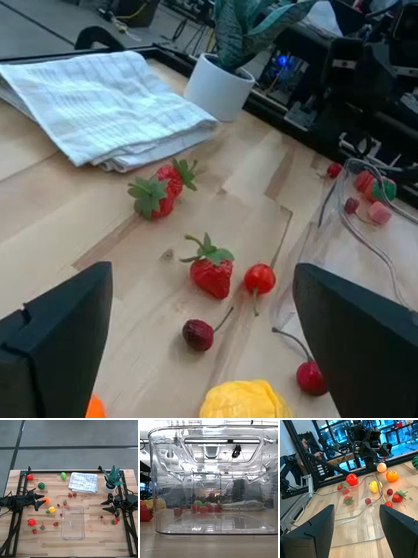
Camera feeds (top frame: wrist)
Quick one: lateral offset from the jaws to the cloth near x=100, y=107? left 9.4cm
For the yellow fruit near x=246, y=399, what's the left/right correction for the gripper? right 3.3cm
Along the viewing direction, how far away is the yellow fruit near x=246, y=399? ~21.0cm
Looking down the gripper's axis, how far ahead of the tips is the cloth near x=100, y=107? ~36.5cm
